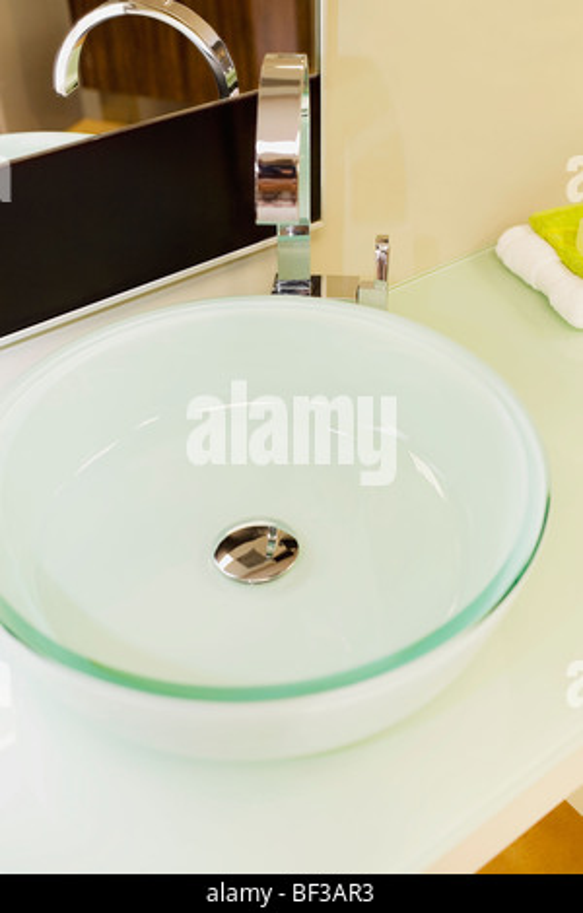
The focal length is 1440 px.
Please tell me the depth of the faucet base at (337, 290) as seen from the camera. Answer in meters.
1.255 m
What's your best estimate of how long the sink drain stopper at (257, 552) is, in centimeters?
6.6 cm
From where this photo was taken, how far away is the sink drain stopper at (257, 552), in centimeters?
113.1 cm
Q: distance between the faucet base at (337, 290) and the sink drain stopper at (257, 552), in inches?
10.3 in
